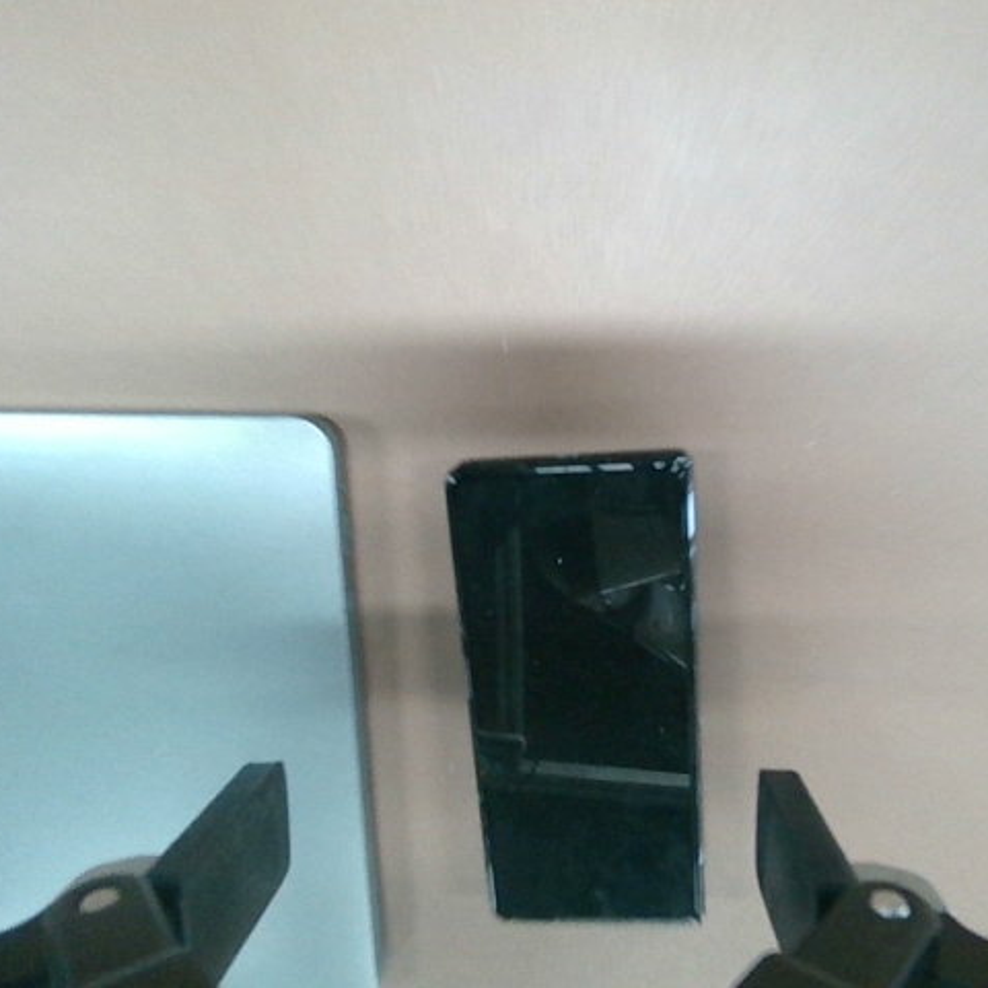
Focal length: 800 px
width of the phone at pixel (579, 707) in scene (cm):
6.7
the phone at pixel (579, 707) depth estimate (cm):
23.7
